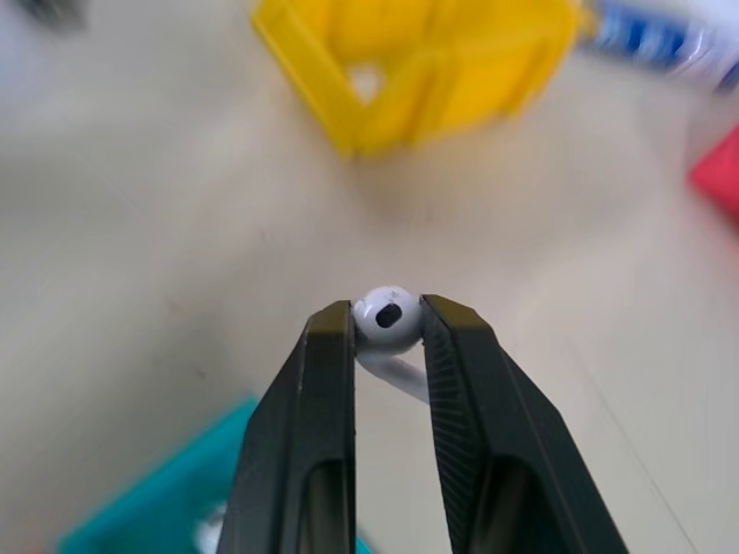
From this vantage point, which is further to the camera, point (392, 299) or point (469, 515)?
point (392, 299)

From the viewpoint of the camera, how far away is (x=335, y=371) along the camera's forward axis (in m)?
0.070

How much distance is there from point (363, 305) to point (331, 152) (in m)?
0.215

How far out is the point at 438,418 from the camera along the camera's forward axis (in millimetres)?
80

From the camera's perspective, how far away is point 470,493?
62mm

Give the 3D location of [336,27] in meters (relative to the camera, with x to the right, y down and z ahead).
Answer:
(-0.019, -0.168, 0.309)

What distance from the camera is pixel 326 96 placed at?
265mm

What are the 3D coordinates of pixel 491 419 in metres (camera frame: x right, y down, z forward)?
(0.017, 0.019, 0.061)

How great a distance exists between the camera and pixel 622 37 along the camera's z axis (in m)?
0.418

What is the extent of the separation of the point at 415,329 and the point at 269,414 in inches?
1.56

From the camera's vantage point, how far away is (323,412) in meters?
0.063

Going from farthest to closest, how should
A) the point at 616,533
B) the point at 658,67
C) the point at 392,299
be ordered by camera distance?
the point at 658,67, the point at 392,299, the point at 616,533

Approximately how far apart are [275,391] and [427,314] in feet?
0.119

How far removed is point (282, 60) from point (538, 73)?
0.539 feet

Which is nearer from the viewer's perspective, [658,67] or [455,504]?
[455,504]

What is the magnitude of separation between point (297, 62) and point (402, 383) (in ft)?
0.766

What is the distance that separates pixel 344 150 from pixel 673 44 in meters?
0.351

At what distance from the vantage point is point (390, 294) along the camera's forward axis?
9.5 centimetres

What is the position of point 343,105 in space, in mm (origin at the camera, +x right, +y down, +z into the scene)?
(-12, -96, 257)

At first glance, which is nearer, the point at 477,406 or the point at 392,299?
the point at 477,406

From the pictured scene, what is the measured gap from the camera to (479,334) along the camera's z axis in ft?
0.247

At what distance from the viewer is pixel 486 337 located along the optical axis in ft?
0.245

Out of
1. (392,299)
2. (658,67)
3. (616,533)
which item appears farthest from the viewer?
(658,67)
